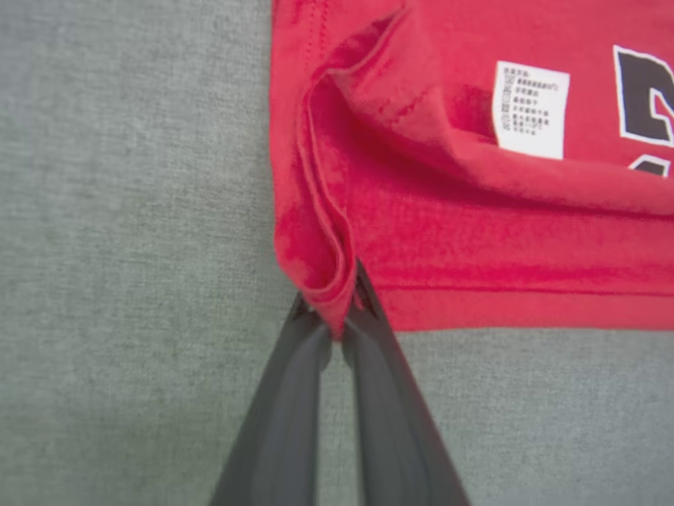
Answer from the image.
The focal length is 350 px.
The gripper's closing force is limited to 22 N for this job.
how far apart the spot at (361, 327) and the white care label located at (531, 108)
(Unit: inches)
3.7 inches

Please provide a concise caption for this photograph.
A dark gripper holds the corner of a piece of fabric above a grey-green surface.

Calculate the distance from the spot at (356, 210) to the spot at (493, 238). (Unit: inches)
2.0 inches

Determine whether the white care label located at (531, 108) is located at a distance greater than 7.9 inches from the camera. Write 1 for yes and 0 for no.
0

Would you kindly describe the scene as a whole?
A red cloth item, possibly a garment, lies on a plain grey-green textured surface. A dark gripper reaches in from the bottom of the view and pinches one corner of the fabric. A small white tag with printed text and part of a black and white graphic are visible on the cloth.

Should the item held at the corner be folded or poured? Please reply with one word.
Folded

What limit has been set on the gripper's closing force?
22 N

